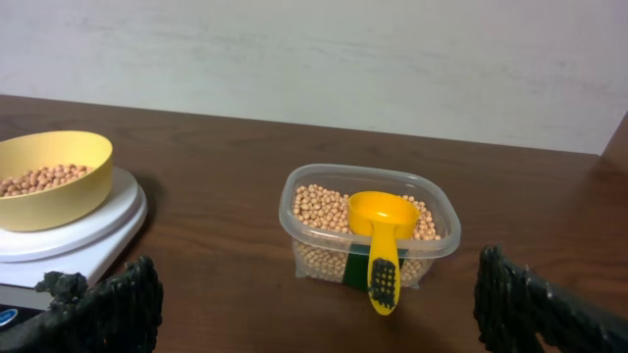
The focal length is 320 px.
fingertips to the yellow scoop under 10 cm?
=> No
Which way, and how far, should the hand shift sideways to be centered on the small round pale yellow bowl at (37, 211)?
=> Left: 21.9 cm
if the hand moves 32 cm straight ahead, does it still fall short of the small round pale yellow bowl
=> No
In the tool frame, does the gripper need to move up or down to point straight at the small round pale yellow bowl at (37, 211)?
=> Down
